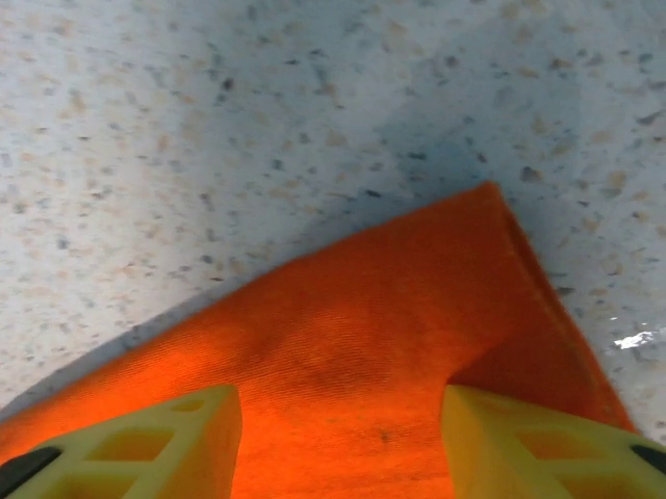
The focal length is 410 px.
I'd like the distance from the camera to point <382, 108>. Measure in cm. Leave out the unit.
=> 8.0
Please compute the straight-line distance between point <341, 462> and point <614, 87>. Measure in cm. Leave out the unit.
=> 10.4
Which sits in front relative to the camera, point <341, 462> or point <488, 474>?
=> point <488, 474>
How far off is point <245, 401> from whoever took this picture? Measure in cm. Leave out the unit.
=> 11.0
Determine the distance from point <382, 108> to point <245, 401>. Measure in cm. Leave out the unit.
=> 8.2
i need the depth for point <614, 87>
Measure in cm. Leave out the unit.
=> 6.8
